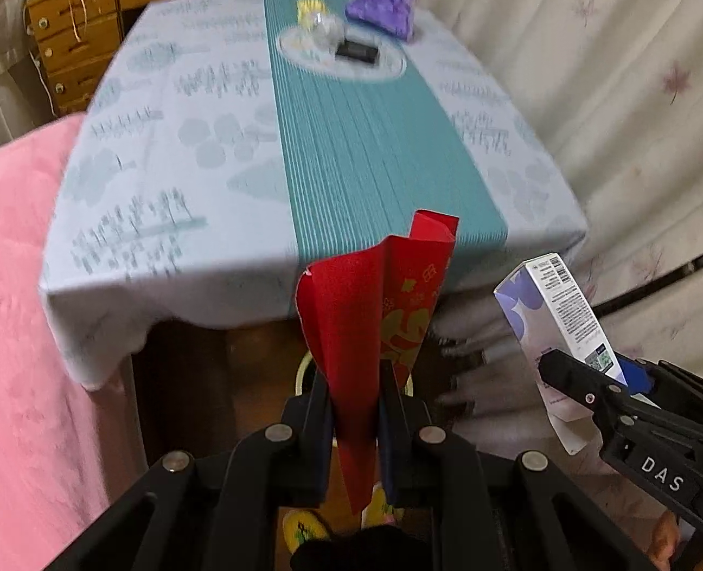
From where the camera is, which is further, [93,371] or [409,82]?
[409,82]

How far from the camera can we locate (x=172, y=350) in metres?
0.800

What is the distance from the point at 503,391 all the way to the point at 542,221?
47.5 centimetres

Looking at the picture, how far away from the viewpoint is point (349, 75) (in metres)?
0.391

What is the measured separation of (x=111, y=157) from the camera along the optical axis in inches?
10.24

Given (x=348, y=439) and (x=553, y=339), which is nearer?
(x=348, y=439)

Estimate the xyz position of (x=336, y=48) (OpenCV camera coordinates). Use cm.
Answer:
(-2.3, -36.1, 41.7)

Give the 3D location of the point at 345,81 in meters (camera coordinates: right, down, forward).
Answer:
(-0.007, -0.268, 0.383)

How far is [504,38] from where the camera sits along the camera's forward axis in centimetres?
48.9

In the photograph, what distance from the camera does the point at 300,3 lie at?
422mm

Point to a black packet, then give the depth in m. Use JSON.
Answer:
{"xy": [358, 49], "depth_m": 0.412}

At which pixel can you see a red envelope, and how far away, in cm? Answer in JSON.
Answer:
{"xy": [350, 321], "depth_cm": 8.9}

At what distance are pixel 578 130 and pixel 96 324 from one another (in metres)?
0.703

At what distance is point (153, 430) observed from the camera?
27.61 inches

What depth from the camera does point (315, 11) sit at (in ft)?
1.324

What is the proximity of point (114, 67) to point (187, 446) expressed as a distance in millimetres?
837

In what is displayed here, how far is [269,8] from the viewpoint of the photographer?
45.2 cm

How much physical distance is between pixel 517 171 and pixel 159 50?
548 millimetres

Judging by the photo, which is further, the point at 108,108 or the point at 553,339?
the point at 108,108
